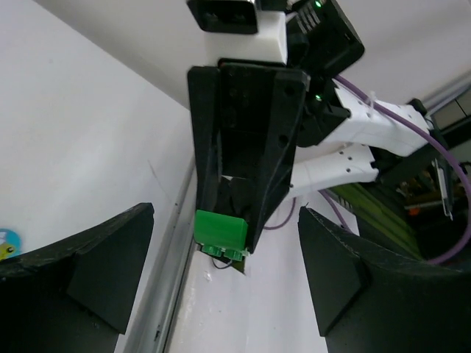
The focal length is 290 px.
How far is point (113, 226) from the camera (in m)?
0.109
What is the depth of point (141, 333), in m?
0.431
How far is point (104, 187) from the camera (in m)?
0.497
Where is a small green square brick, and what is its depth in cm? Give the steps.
Position in the image: (219, 231)
Edge pixels: (194, 226), (245, 236)
Span in pixels = sqrt((245 - 194)^2 + (236 - 226)^2) = 52 px
Physical span: about 3.4 cm
Depth = focal length * physical span / span in pixels = 290 * 3.4 / 52 = 19.0 cm
